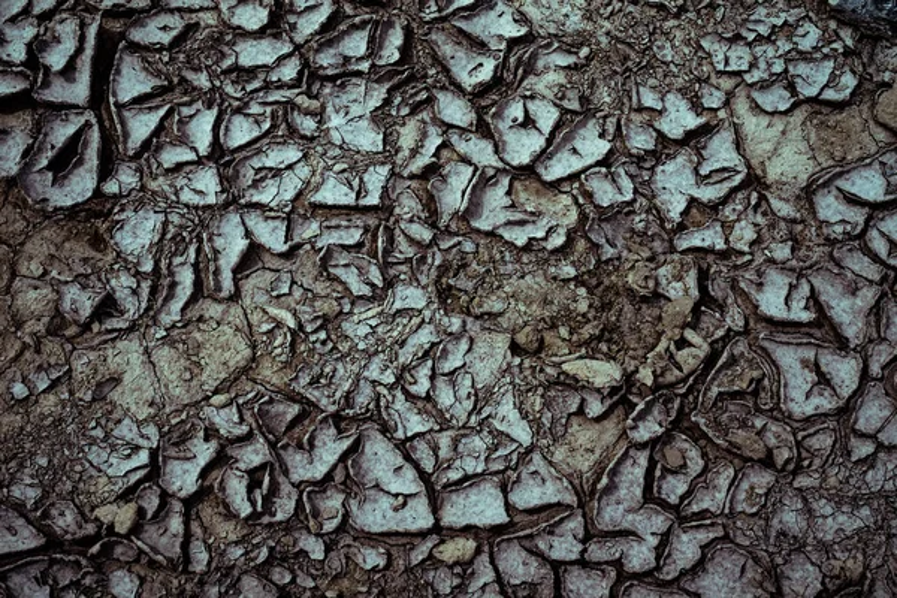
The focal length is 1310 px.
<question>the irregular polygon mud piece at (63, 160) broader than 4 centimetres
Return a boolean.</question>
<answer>True</answer>
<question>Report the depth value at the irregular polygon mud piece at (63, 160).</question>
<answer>About 0.945 metres from the camera.</answer>
